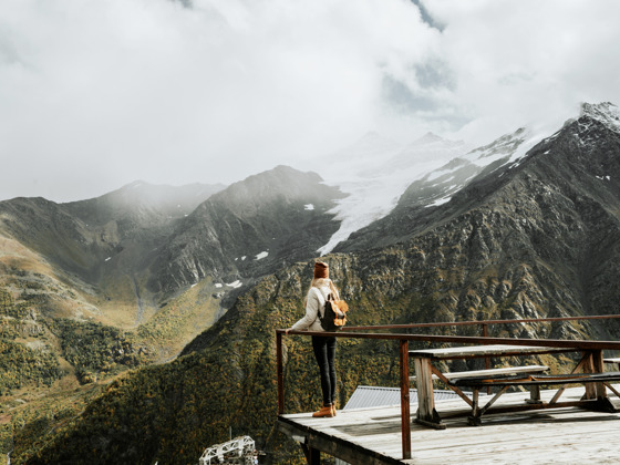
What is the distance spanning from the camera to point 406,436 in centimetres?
486

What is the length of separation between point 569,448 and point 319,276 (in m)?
3.98

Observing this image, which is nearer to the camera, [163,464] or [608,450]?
[608,450]

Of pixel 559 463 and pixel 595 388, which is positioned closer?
pixel 559 463

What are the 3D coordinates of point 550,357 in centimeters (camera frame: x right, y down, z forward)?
(3842, 1999, 7630)

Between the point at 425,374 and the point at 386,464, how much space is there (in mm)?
1899

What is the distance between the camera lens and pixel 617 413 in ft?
23.1

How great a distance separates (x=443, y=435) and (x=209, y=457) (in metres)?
48.6

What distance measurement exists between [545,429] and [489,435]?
875mm

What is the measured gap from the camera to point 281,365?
7.94 m

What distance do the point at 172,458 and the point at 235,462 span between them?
117 ft

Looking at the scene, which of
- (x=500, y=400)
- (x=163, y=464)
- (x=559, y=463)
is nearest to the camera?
(x=559, y=463)

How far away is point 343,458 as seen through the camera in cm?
577

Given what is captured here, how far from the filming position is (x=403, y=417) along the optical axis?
15.7 feet

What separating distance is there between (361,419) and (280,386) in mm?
1467

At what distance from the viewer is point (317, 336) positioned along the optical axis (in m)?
7.52

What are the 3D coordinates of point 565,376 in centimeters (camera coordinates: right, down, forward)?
(328, 186, 614)

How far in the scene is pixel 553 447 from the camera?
17.1ft

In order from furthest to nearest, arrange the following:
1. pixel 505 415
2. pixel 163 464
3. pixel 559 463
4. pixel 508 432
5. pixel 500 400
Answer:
pixel 163 464, pixel 500 400, pixel 505 415, pixel 508 432, pixel 559 463

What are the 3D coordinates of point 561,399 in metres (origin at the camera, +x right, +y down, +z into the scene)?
(4.52, 3.00, 8.57)

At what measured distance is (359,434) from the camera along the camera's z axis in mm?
6202

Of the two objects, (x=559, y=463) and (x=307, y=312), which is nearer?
(x=559, y=463)

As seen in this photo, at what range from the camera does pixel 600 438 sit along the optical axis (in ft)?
18.2
